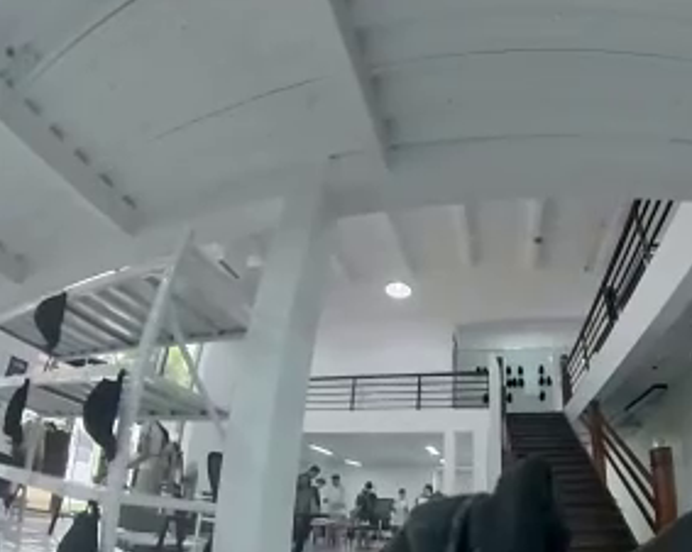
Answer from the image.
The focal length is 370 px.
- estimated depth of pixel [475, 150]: 6.4 feet
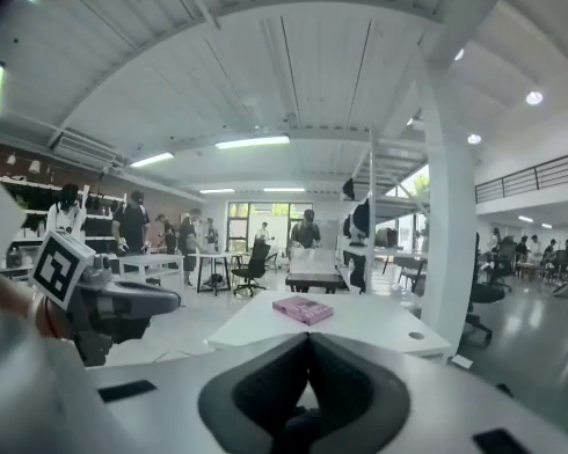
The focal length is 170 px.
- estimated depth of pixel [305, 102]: 6.9 feet
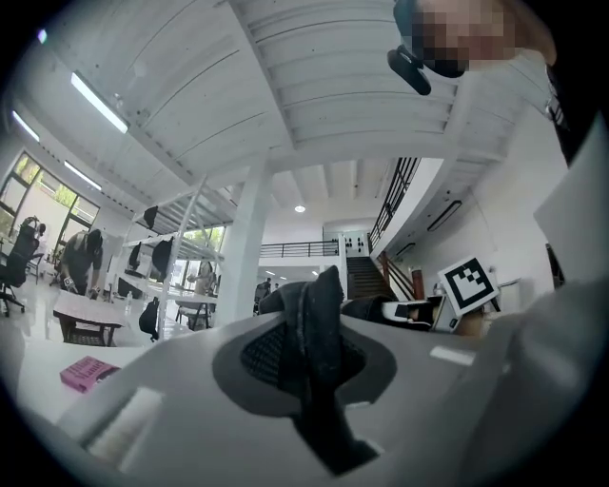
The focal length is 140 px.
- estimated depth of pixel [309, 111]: 4.1 feet
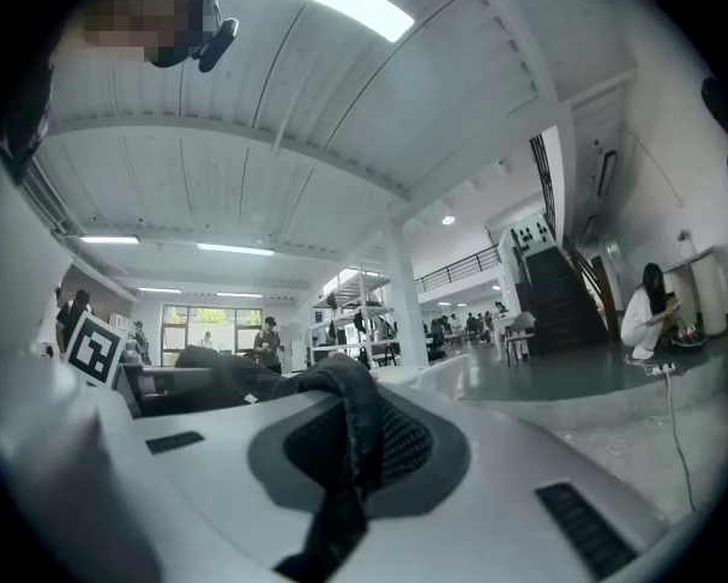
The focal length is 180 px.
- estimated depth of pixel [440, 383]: 2.8 feet
